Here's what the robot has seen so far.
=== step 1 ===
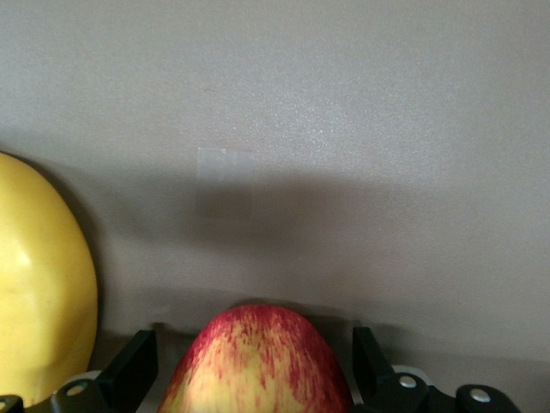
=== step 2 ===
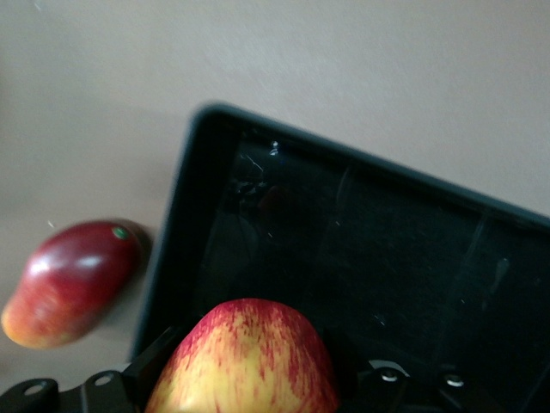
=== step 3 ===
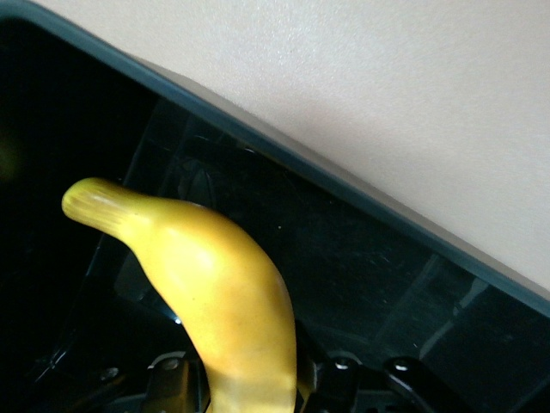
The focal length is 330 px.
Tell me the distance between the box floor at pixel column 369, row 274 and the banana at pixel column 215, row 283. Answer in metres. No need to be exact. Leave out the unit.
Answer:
0.12
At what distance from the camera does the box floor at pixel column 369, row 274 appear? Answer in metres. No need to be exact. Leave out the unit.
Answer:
0.20
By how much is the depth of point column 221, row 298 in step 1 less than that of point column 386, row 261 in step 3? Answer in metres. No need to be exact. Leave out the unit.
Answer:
0.05
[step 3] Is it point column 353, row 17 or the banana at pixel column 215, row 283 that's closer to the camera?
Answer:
banana at pixel column 215, row 283
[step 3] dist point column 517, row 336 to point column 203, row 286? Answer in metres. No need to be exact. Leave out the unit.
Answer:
0.21
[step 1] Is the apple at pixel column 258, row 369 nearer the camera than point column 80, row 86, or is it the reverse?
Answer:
apple at pixel column 258, row 369
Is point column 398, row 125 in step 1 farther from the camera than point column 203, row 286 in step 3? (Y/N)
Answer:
Y
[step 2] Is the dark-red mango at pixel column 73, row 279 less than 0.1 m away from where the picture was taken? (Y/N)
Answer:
N
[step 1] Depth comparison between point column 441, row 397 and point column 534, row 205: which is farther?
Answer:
point column 534, row 205
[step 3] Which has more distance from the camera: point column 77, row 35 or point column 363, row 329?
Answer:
point column 363, row 329
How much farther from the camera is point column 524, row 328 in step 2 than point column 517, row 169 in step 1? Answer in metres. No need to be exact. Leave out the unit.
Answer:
0.13
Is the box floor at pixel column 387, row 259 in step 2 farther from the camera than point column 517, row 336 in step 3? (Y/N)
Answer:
Y
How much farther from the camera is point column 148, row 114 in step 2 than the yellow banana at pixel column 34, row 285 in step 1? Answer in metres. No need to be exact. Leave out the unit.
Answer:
0.12
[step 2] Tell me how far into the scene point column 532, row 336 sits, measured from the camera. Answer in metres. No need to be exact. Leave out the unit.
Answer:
0.27
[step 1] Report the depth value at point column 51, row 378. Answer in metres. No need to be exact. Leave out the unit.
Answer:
0.12
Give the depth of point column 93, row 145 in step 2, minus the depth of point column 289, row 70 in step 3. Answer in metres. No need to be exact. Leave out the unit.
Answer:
0.08
